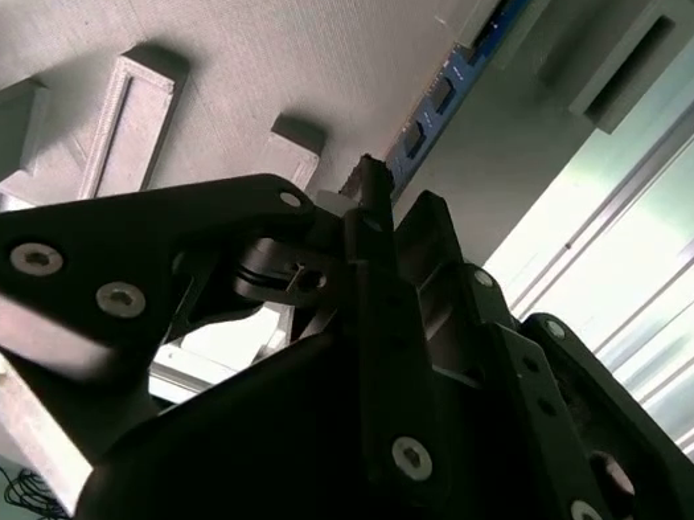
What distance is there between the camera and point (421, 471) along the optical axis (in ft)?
0.215

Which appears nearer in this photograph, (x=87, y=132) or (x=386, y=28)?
(x=386, y=28)

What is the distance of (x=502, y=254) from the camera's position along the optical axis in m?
0.196

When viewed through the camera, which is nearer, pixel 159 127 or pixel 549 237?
pixel 159 127

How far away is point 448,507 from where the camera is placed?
6.7cm

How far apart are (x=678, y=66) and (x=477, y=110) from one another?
2.44 inches

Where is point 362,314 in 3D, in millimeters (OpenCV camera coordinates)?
(3, 9, 87)

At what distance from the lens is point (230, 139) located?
170mm

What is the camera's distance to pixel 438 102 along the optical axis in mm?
140

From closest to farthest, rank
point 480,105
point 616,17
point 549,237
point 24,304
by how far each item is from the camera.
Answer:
point 24,304 → point 616,17 → point 480,105 → point 549,237

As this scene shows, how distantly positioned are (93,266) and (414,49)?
113 millimetres

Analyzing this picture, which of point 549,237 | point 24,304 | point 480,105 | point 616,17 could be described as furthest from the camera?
point 549,237

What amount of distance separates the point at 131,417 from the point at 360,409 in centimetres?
3.0

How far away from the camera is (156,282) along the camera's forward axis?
3.02 inches

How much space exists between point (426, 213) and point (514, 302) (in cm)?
8.5

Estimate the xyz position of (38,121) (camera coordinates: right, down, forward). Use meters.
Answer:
(-0.101, -0.046, 0.170)

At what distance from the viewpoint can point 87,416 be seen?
6.6 centimetres

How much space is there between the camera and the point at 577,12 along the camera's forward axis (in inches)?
5.60

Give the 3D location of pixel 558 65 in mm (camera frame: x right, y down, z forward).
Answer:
(62, -57, 149)

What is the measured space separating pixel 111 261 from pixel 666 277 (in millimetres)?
198

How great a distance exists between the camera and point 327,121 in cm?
16.4

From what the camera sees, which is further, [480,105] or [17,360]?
[480,105]

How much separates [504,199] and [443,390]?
0.351 feet
